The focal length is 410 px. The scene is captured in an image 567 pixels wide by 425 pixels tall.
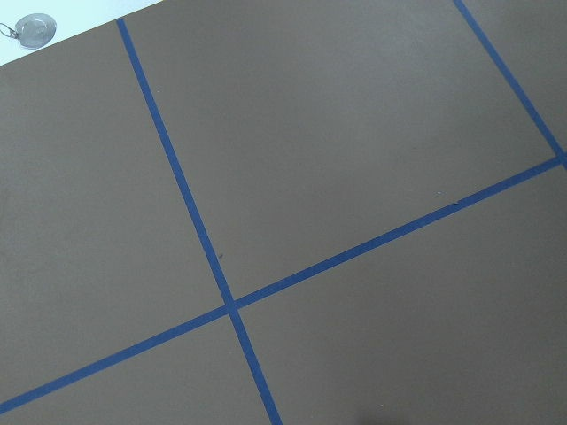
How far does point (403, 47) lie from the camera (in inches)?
19.78

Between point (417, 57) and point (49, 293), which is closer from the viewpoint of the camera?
point (49, 293)

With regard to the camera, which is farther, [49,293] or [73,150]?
[73,150]

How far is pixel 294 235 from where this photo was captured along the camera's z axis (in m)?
0.45

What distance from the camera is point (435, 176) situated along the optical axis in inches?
18.10

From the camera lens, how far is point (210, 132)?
48.7 centimetres

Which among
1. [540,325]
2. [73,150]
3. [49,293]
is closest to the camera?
[540,325]

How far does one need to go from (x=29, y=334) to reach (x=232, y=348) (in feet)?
0.72

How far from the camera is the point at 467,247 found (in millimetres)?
438

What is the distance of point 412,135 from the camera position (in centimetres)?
47.3

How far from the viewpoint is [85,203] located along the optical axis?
18.57 inches

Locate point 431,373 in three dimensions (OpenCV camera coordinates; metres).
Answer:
(0.147, 0.159, 0.409)

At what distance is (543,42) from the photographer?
49.5cm

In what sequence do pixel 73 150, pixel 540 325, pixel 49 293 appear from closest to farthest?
pixel 540 325 < pixel 49 293 < pixel 73 150

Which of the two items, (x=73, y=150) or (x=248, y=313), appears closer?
(x=248, y=313)

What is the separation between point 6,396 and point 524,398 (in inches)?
20.54

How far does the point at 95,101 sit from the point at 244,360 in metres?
0.36

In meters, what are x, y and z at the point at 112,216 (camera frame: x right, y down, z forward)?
(-0.193, 0.002, 0.466)

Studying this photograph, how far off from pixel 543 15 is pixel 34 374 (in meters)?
0.72

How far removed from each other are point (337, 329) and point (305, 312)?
0.123 ft

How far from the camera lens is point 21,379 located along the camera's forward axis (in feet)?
1.40

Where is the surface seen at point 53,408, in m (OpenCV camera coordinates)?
(-0.235, 0.199, 0.417)

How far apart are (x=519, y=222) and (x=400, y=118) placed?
173 mm
